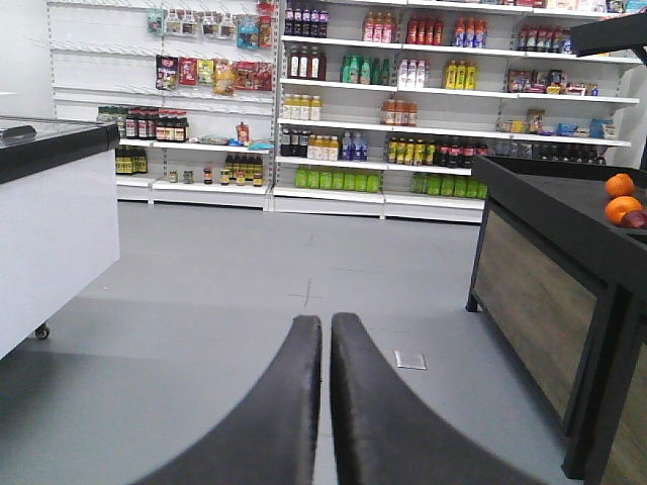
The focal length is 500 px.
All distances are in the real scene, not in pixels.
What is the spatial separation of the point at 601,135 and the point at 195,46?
325.2cm

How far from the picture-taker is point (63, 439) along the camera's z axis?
4.724 ft

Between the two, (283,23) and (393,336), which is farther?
(283,23)

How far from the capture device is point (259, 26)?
3.91 m

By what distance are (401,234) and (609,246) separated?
244.5 centimetres

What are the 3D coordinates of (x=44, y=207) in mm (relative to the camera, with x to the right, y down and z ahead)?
(-751, -51, 1382)

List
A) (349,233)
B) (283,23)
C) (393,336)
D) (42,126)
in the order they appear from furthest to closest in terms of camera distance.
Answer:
1. (283,23)
2. (349,233)
3. (393,336)
4. (42,126)

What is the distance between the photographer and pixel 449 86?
3842mm

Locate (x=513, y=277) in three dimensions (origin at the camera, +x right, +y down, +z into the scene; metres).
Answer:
(0.737, 0.196, 1.916)

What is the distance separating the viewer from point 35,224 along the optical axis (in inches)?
52.88

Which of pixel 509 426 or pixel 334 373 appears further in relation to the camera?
pixel 509 426

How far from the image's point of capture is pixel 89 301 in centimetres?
227.8

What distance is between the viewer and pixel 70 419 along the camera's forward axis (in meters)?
1.52

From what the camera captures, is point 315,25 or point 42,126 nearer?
point 42,126

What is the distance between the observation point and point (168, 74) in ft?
13.06

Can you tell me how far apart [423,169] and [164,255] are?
207.8cm

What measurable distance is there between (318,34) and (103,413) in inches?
118.55

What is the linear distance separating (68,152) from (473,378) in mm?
1581

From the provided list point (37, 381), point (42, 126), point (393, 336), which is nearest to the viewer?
point (42, 126)

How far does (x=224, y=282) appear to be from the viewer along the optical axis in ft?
8.43

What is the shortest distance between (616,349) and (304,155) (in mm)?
2985

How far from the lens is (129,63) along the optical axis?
13.223ft

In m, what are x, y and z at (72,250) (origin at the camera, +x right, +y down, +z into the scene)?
(-0.761, 0.074, 1.552)
